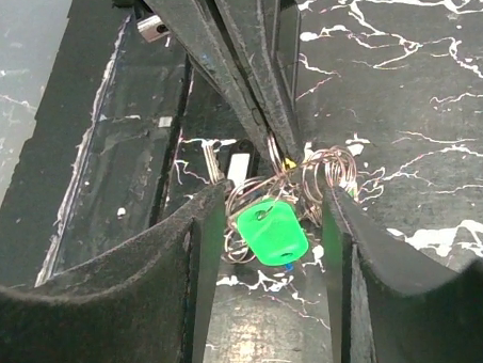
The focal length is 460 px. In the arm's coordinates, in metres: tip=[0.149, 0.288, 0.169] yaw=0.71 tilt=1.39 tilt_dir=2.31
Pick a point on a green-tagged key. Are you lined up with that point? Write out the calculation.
Green-tagged key: pixel (270, 231)
Spot straight below the gripper: (282, 220)
Gap right in the image ≈ -0.005 m
Gap up in the image ≈ -0.002 m
Image right, in the arm's axes = (cos(yaw), sin(yaw)) = (cos(0.71), sin(0.71)) = (0.758, 0.652)
Image up, in the arm's axes = (-sin(yaw), cos(yaw)) = (-0.652, 0.758)
Move = gap right × image right + gap up × image up = -0.005 × (0.758, 0.652) + (-0.002) × (-0.652, 0.758) = (-0.002, -0.005) m
Goal = tip + move = (0.149, 0.288) + (-0.002, -0.005) = (0.147, 0.283) m
Length of the move = √((-0.002)² + (-0.005)²) = 0.005 m
Lined up (within 0.02 m)? 0.005 < 0.02, so yes
